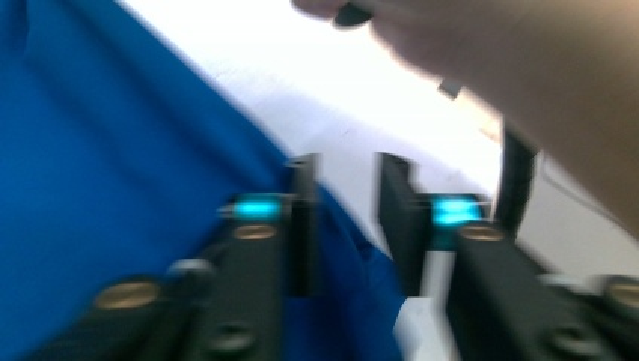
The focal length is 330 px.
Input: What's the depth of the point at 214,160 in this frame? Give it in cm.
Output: It's roughly 16.2 cm from the lens.
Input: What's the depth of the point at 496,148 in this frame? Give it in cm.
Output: It's roughly 29.4 cm from the lens.
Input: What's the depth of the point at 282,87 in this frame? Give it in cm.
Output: It's roughly 22.6 cm from the lens.
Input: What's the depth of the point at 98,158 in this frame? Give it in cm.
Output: It's roughly 14.9 cm from the lens.
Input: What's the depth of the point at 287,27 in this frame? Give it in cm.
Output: It's roughly 28.0 cm from the lens.
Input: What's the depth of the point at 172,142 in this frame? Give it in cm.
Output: It's roughly 16.3 cm from the lens.
